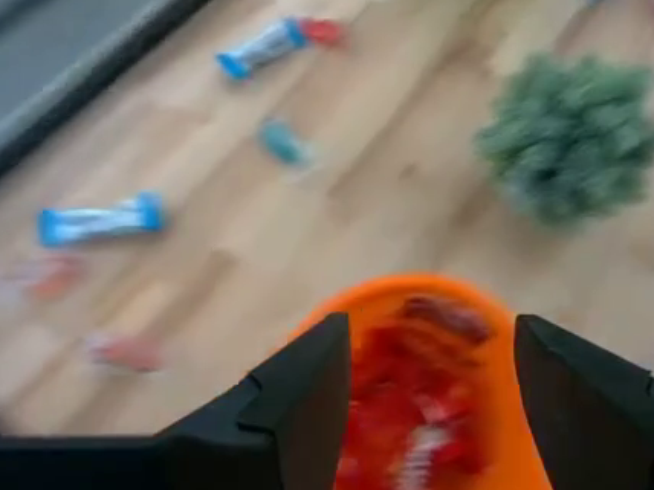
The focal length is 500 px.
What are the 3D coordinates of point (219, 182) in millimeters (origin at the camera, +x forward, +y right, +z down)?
(462, -95, -56)

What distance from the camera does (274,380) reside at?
7.4cm

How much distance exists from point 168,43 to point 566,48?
42.0 centimetres

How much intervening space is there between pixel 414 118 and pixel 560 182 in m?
0.181

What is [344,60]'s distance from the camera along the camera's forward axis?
510 millimetres

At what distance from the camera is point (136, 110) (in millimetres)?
488

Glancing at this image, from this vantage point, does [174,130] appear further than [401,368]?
Yes

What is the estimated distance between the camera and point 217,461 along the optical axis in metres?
0.044

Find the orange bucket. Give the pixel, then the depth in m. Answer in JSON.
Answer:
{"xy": [424, 321], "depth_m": 0.328}

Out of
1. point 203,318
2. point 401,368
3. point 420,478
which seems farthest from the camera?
point 203,318

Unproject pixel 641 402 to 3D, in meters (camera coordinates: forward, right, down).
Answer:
(0.062, 0.042, 0.021)

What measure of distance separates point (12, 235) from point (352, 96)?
32.2 centimetres

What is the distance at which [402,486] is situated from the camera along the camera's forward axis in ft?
1.028

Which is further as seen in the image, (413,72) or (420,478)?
(413,72)

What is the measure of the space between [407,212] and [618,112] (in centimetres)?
19.2

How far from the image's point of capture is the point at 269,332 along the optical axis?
1.361 feet

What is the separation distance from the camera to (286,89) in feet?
1.631

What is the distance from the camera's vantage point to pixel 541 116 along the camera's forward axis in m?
0.351
